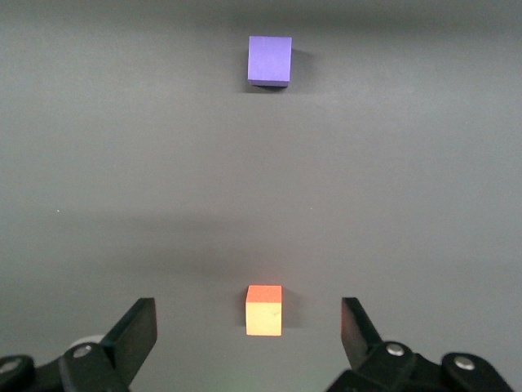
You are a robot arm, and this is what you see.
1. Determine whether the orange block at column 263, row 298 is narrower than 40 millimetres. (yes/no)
No.
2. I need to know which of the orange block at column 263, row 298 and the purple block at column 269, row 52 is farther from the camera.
The orange block.
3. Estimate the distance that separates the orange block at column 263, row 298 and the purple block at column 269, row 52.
About 390 millimetres.
